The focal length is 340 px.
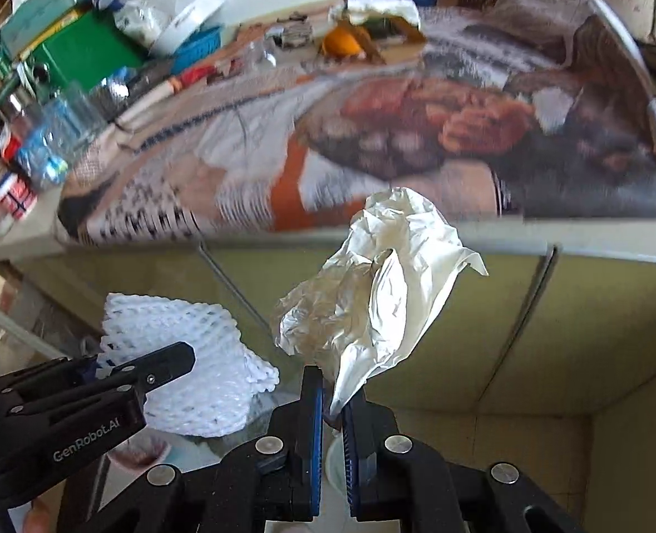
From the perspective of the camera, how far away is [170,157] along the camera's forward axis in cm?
31.7

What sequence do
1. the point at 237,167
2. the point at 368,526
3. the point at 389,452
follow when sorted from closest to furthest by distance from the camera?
1. the point at 389,452
2. the point at 237,167
3. the point at 368,526

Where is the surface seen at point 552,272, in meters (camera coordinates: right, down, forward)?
(0.187, 0.002, 0.240)

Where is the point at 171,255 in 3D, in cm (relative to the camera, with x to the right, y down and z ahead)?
(-17.3, -1.4, 35.1)

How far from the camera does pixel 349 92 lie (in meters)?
0.29

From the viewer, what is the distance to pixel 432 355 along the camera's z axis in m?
0.44

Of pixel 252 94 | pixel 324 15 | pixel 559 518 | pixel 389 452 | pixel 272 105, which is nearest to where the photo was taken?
pixel 559 518

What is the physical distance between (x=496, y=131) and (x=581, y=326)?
235 millimetres

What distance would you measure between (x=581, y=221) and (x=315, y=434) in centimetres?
19.0

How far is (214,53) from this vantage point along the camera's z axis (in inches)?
21.15

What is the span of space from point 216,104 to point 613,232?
1.365 ft

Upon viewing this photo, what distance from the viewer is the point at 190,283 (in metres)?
0.40

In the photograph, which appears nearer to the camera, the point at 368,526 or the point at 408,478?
the point at 408,478

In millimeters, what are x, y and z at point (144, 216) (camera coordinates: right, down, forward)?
(-161, -47, 269)

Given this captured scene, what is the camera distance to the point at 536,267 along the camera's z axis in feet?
0.79

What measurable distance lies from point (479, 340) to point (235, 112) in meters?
0.38

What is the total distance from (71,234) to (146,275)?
0.12 meters

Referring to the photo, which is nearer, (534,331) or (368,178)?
(368,178)

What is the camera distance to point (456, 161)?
198 millimetres

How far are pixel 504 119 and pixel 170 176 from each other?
288 mm

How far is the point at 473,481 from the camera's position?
0.206 ft

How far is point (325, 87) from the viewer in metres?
0.31

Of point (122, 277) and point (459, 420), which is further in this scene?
point (459, 420)
